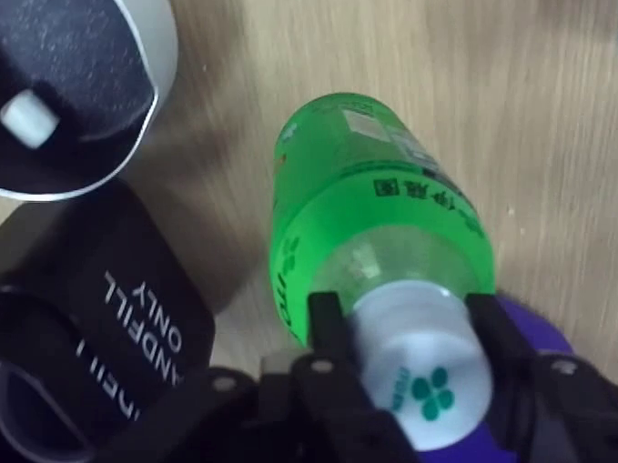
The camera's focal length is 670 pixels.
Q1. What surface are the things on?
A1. They are on a light wood-grain surface.

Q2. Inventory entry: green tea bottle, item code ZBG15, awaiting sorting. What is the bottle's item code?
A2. The bottle's item code is ZBG15.

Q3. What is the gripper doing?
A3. It seems to be grasping a bottle by its cap.

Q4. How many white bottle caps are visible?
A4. Just one.

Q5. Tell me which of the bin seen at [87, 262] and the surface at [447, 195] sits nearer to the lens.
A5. the surface at [447, 195]

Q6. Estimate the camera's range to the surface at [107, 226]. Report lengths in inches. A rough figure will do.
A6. 17 in

